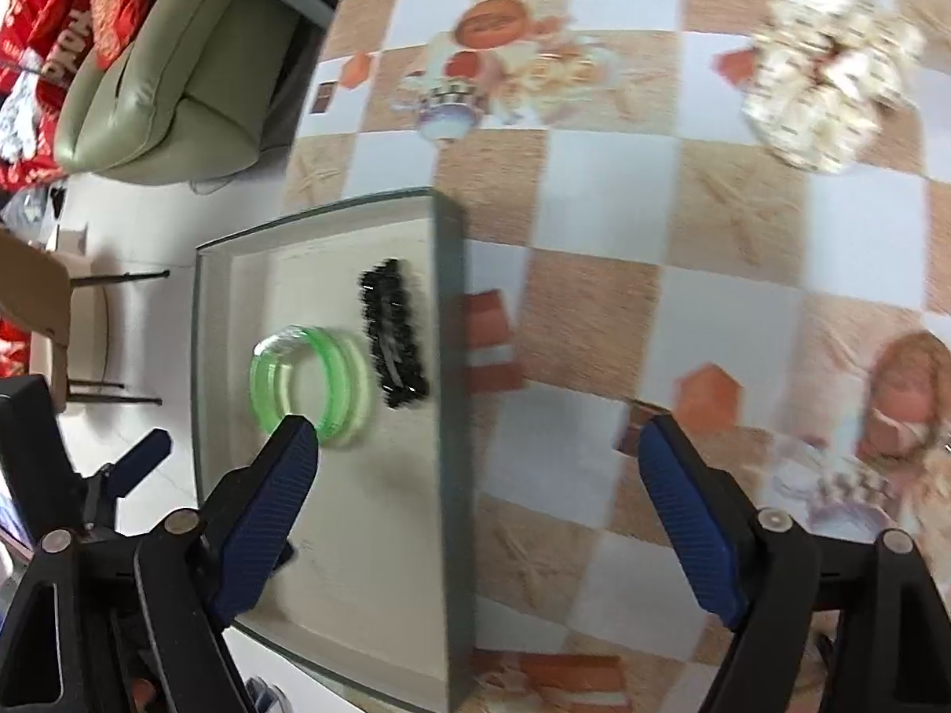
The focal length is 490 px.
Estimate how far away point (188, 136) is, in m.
0.816
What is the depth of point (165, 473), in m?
1.353
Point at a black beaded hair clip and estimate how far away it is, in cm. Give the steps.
Location: (386, 307)
Opposite edges: (376, 267), (407, 403)
Span in pixels = √((407 − 376)² + (403 − 267)²) = 139 px
Real span ≈ 7.8 cm
Distance = focal length × real span ÷ span in pixels = 490 × 7.8 ÷ 139 = 27.5 cm
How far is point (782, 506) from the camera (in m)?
0.167
